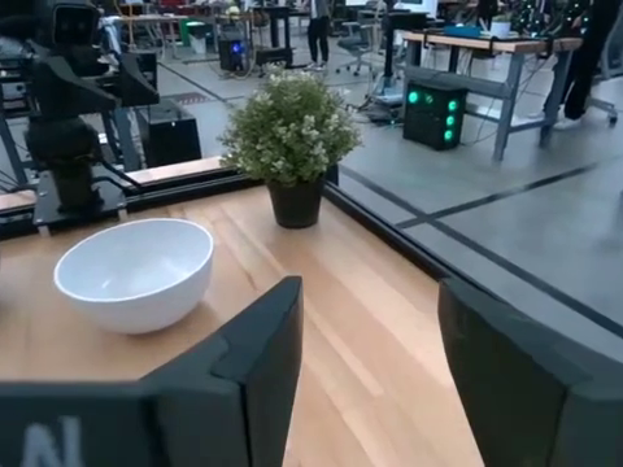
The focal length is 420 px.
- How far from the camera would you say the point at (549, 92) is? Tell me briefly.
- Roughly 3382 mm.
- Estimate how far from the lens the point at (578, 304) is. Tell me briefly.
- 1736 mm.
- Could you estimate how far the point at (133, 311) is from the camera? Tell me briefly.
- 377 mm, roughly.
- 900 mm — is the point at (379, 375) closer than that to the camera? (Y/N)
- Y.
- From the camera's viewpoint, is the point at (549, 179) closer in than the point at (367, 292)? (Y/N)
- N.
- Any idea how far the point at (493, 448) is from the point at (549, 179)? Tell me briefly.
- approx 3262 mm
